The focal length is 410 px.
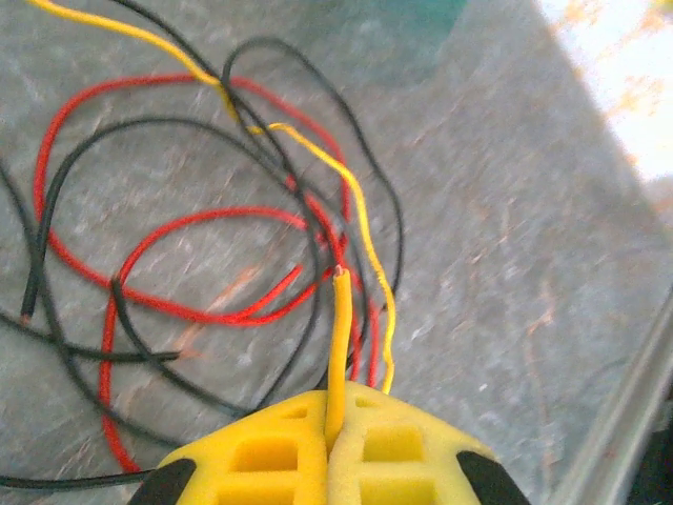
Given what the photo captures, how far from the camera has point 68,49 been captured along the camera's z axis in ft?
0.583

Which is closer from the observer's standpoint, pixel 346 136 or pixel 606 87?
pixel 346 136

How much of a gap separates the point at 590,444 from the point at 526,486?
7.9 cm

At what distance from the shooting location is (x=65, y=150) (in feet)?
0.535

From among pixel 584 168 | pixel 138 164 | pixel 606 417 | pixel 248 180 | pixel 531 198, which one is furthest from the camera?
pixel 584 168

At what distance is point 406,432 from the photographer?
7.1cm

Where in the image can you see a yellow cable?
(339,337)

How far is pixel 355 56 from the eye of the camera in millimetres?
288

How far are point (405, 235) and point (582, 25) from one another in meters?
0.518

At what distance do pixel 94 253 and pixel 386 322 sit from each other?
140 mm

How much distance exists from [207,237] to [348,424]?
130 millimetres

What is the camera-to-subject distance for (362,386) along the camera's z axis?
0.089 m

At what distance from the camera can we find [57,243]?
14.8 cm

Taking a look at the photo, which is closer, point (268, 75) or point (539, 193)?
point (268, 75)

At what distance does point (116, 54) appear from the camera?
0.189 m

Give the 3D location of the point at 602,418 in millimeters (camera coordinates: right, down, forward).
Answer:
(195, 118, 295)

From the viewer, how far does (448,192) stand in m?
0.290

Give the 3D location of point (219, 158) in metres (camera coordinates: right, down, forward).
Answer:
(-0.054, -0.046, 0.200)
